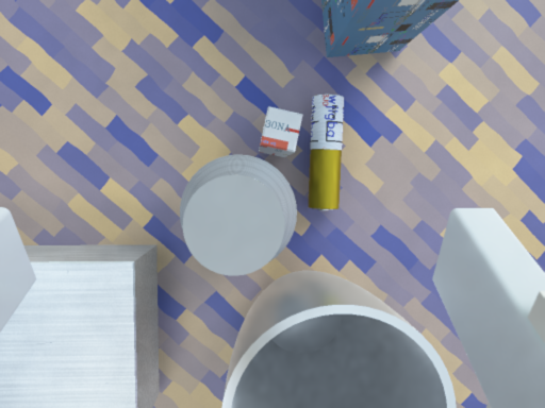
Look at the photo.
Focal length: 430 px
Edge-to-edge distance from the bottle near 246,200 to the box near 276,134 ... 0.3 in
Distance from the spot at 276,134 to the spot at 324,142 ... 2.2 in
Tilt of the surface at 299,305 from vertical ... 1°
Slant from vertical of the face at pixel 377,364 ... 8°
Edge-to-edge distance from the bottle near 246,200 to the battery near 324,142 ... 0.6 in
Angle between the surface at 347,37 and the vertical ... 0°
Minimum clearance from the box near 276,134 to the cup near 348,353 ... 2.3 in
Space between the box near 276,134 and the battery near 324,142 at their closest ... 0.4 in
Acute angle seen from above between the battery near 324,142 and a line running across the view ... 88°
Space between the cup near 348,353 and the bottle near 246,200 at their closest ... 0.6 in
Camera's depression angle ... 85°
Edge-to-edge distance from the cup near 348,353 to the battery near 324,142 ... 1.4 in
